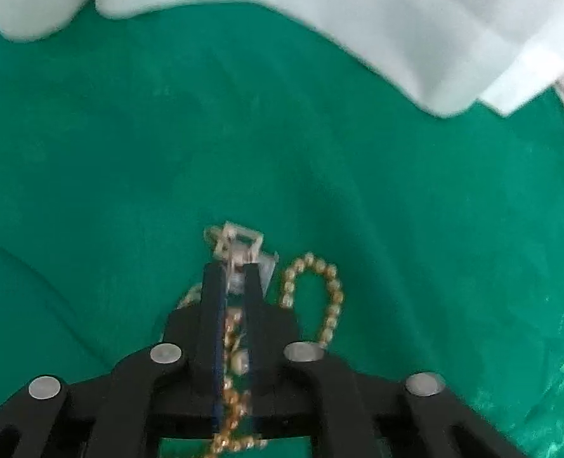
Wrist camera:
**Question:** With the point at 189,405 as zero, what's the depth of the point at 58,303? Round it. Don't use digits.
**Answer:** Seven centimetres

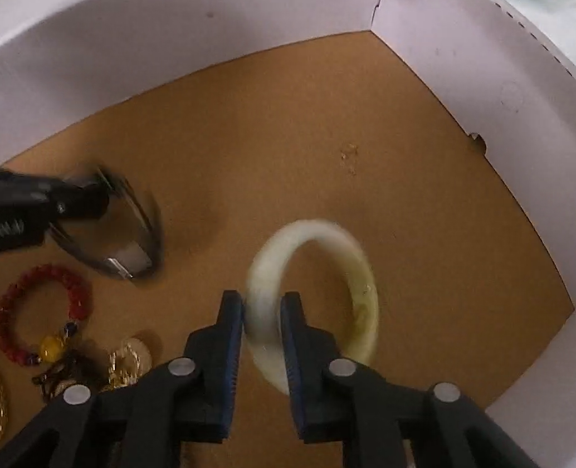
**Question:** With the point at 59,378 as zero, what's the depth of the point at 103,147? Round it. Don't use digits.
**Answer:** Five centimetres

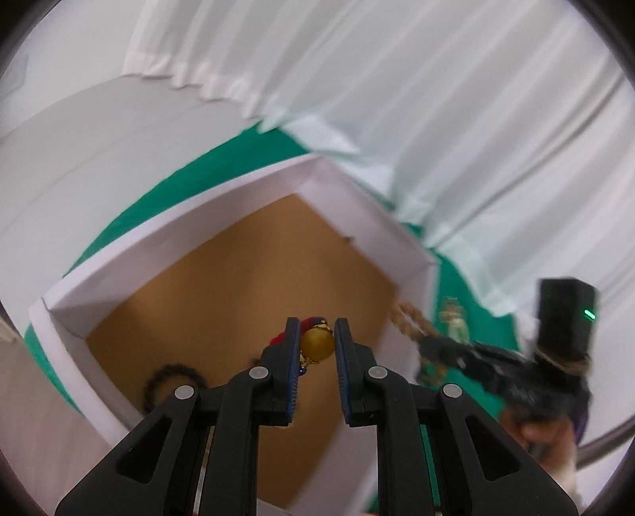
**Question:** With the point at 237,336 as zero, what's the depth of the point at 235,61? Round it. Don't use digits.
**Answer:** Twenty-two centimetres

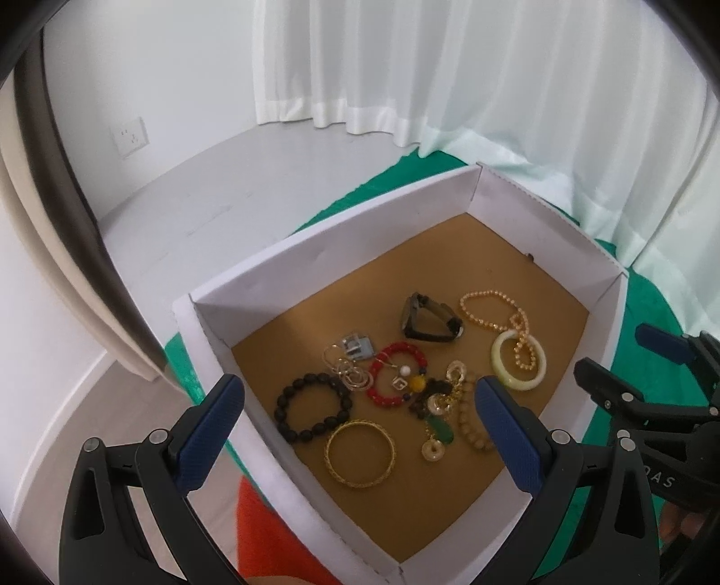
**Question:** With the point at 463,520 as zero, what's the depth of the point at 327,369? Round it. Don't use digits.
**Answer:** Ten centimetres

